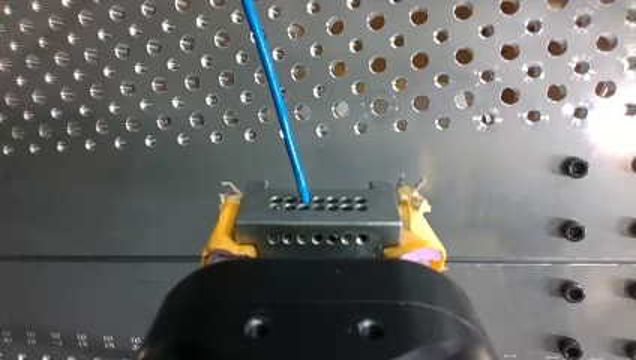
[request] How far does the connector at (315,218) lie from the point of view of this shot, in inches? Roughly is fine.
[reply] 5in
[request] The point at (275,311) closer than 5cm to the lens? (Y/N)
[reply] N
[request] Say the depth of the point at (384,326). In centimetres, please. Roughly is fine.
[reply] 7cm
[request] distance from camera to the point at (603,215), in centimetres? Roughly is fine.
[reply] 21cm
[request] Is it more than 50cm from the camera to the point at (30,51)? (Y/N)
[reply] N
